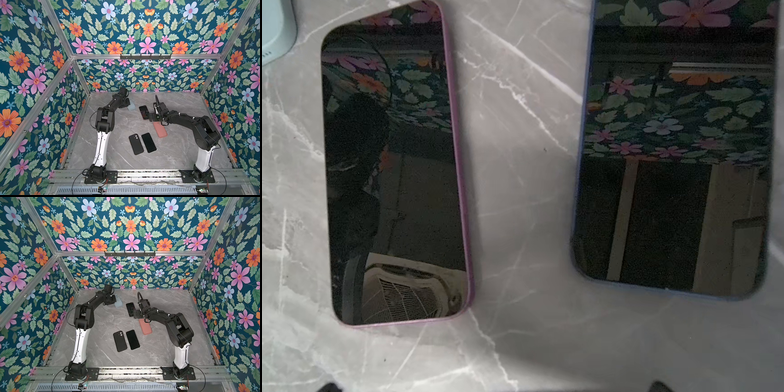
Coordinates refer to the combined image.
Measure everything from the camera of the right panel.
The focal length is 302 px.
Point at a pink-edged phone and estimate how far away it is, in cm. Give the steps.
Position in the image: (395, 166)
Edges: (385, 11), (404, 321)
Span in pixels = √((404 - 385)² + (321 - 11)²) = 311 px
Real span ≈ 14.7 cm
Distance = focal length · real span / span in pixels = 302 · 14.7 / 311 = 14.3 cm
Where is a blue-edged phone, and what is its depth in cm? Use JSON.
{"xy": [676, 141], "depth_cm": 12.2}
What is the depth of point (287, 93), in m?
0.177
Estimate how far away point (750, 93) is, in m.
0.118
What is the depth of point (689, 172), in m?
0.120
